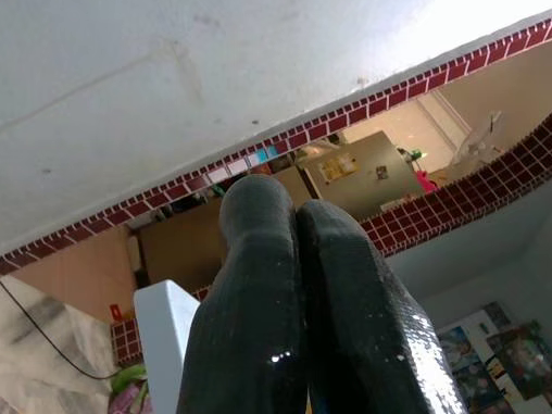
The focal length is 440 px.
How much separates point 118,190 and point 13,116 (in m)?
0.254

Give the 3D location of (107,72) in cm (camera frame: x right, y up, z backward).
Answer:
(-29.8, 23.7, -74.7)

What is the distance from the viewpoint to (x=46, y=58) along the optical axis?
686 millimetres

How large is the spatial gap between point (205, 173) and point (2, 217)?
425 mm

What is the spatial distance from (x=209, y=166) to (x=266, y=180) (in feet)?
2.880

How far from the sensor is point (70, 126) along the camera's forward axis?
0.794m

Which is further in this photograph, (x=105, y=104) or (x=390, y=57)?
(x=390, y=57)

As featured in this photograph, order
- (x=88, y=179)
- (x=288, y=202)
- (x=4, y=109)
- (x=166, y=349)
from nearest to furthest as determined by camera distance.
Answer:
(x=288, y=202) < (x=166, y=349) < (x=4, y=109) < (x=88, y=179)

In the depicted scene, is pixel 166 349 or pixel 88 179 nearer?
pixel 166 349

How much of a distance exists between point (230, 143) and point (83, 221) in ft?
1.180

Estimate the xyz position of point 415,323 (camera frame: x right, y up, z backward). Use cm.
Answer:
(2.0, -1.6, -6.3)

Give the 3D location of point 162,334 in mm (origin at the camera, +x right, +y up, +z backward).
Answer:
(-123, -136, -471)

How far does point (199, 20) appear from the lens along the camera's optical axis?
2.410 feet

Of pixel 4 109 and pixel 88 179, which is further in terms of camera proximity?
pixel 88 179

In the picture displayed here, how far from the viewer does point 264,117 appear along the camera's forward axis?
928 millimetres

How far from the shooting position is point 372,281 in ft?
0.214

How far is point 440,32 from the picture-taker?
909mm

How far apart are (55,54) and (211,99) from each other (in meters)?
0.286

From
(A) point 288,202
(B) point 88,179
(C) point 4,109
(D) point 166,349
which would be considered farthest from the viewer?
(B) point 88,179

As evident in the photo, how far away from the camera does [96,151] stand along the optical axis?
847 millimetres

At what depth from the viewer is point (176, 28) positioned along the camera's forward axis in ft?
2.406

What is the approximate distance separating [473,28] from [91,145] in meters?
0.833

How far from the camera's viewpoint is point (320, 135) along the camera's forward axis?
3.282 ft
